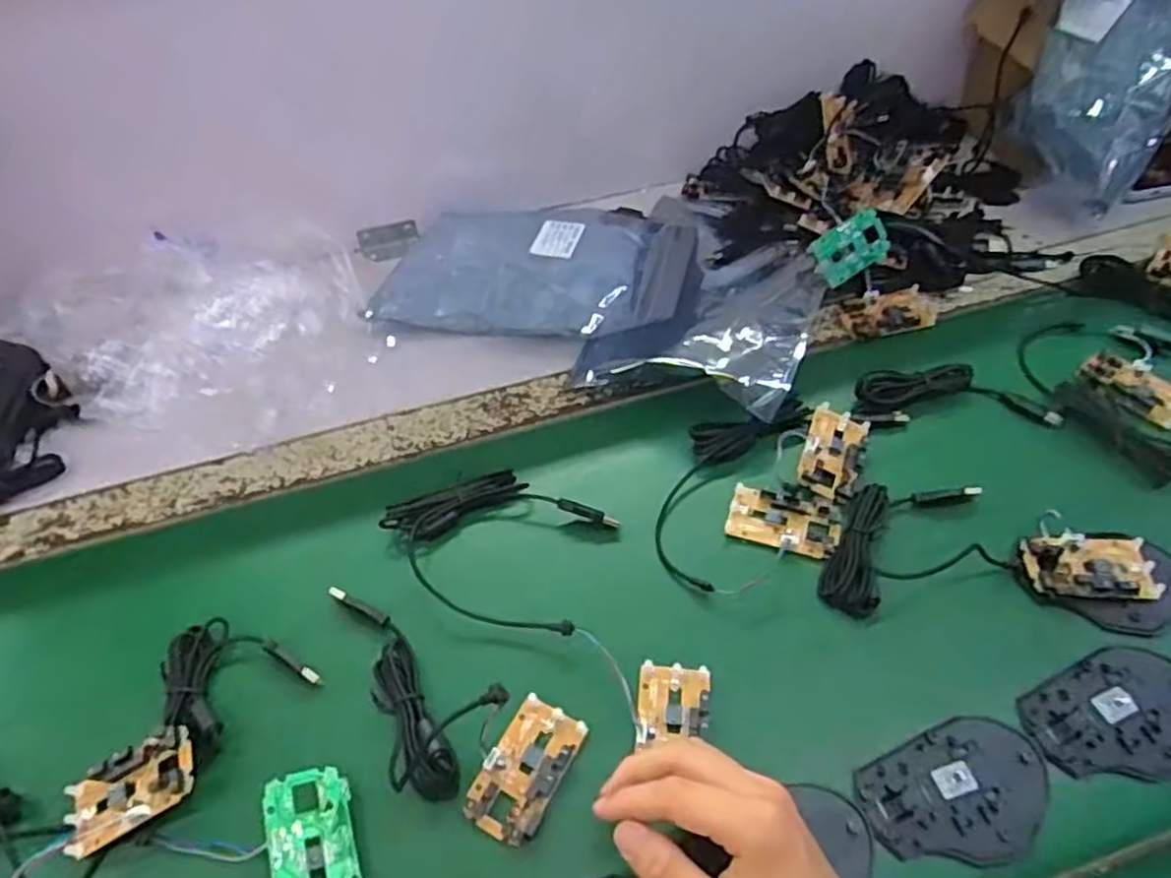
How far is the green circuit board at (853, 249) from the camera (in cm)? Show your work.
Edge pixels: (815, 270), (885, 228)
True size ≈ 7.3 cm
Size in pixels = √((885 − 815)² + (270 − 228)²) = 82 px
Focal length ≈ 760 px
Depth = focal length × true size / size in pixels = 760 × 7.3 / 82 = 67.7 cm
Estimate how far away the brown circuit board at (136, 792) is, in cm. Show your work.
Edge pixels: (65, 824), (192, 748)
True size ≈ 8.6 cm
Size in pixels = √((192 − 65)² + (824 − 748)²) = 148 px
Depth = focal length × true size / size in pixels = 760 × 8.6 / 148 = 44.2 cm
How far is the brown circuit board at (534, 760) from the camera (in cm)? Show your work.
Edge pixels: (557, 707), (489, 835)
True size ≈ 8.6 cm
Size in pixels = √((557 − 489)² + (835 − 707)²) = 145 px
Depth = focal length × true size / size in pixels = 760 × 8.6 / 145 = 45.1 cm
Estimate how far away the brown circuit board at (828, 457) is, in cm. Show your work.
Edge pixels: (845, 412), (820, 497)
True size ≈ 6.7 cm
Size in pixels = √((845 − 820)² + (497 − 412)²) = 89 px
Depth = focal length × true size / size in pixels = 760 × 6.7 / 89 = 57.2 cm
